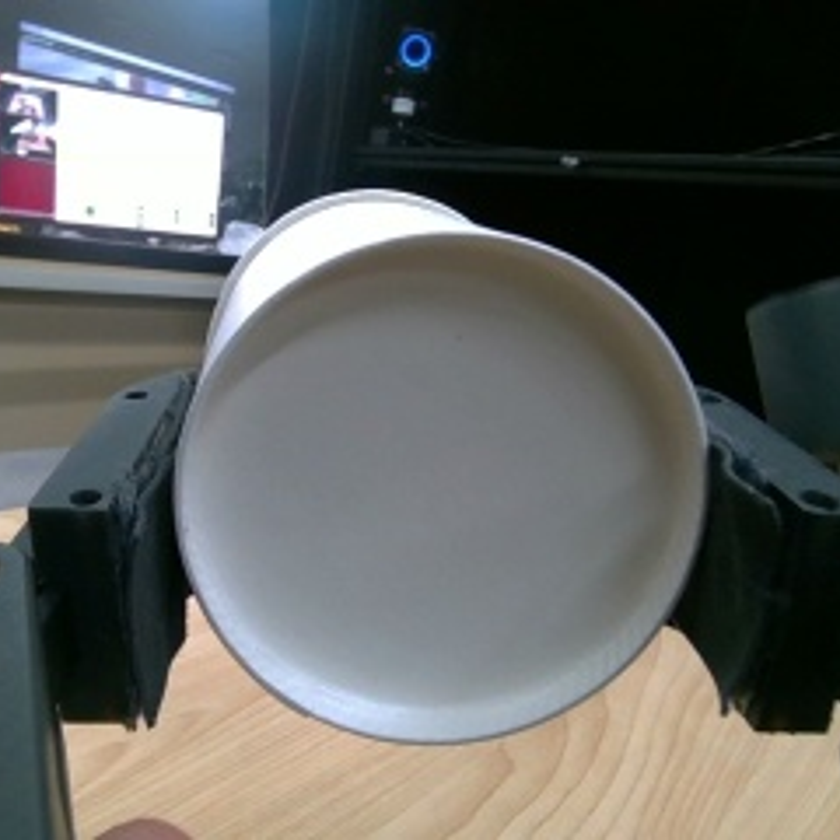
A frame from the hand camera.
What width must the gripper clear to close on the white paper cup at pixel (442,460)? 5.8 cm.
